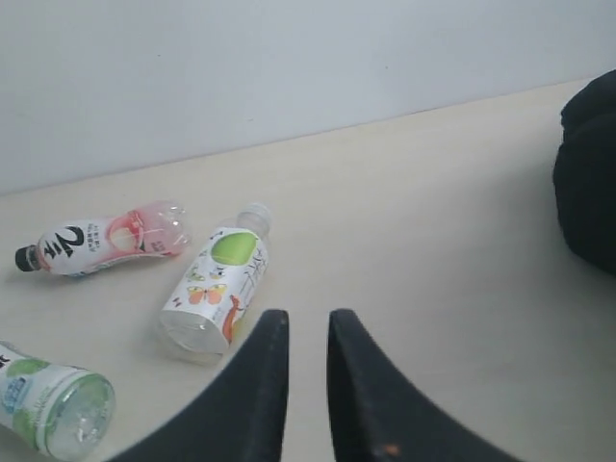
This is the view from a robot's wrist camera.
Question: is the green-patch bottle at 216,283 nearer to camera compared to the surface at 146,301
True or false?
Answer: True

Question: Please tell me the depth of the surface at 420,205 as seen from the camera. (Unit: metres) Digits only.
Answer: 0.560

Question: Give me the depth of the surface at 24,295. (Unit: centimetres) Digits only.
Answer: 58.6

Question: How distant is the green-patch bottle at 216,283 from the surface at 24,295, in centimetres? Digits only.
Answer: 29.9

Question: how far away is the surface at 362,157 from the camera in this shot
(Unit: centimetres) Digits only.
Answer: 65.7

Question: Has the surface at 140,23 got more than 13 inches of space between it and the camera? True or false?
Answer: True

